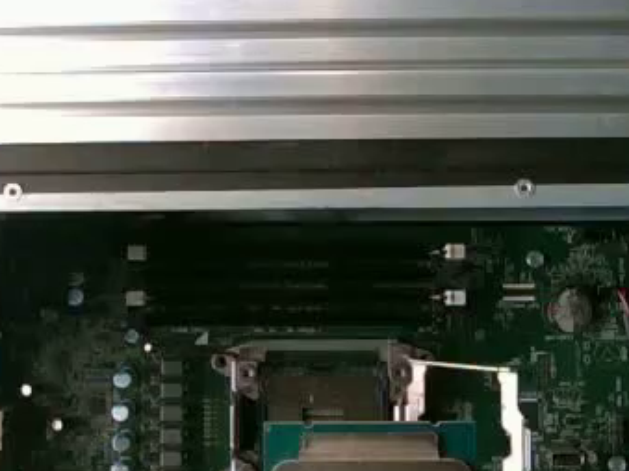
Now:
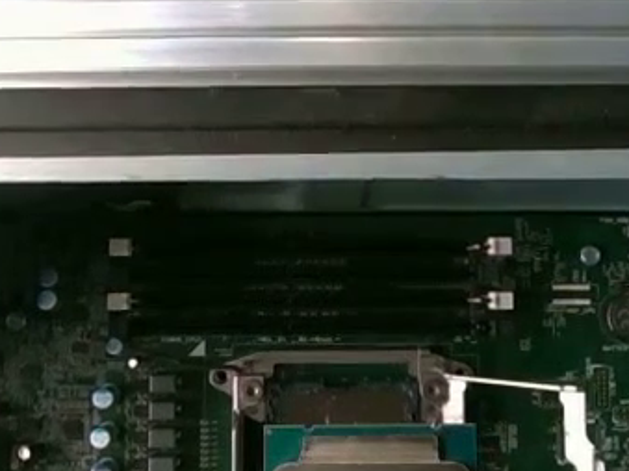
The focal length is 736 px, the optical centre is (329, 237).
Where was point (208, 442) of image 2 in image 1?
[210, 416]
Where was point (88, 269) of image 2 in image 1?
[109, 271]
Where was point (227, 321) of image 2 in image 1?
[226, 315]
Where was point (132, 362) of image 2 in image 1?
[147, 348]
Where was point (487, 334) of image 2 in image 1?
[444, 326]
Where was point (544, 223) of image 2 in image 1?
[496, 231]
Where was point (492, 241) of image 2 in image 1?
[449, 248]
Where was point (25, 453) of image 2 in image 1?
[57, 425]
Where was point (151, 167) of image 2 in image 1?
[162, 200]
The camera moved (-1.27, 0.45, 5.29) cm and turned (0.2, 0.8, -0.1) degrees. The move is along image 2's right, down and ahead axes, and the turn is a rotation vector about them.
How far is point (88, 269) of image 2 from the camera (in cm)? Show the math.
Same point in image 1: (109, 271)
Lens distortion: small
Without the rotation = (109, 271) rotated by (-0.2, -0.8, 0.1) degrees = (98, 273)
Parallax in x = 98 - 88 = 10 px
Pixels from centre = 98 - 329 = -231 px
Depth = (focal length × move right - pixels from centre × move ahead) / parallax = (736 × (-1.27) - (-231) × 5.29) / 10 = (-934.72 - (-1221.99)) / 10 = 287.27 / 10 = 28.7 cm
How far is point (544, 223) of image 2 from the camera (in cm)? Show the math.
Same point in image 1: (496, 231)
Lens distortion: small
Without the rotation = (496, 231) rotated by (-0.2, -0.8, 0.1) degrees = (485, 234)
Parallax in x = 485 - 544 = -59 px
Pixels from centre = 485 - 329 = 156 px
Depth = (focal length × move right - pixels from centre × move ahead) / parallax = (736 × (-1.27) - 156 × 5.29) / (-59) = (-934.72 - 825.24) / (-59) = -1759.96 / (-59) = 29.8 cm
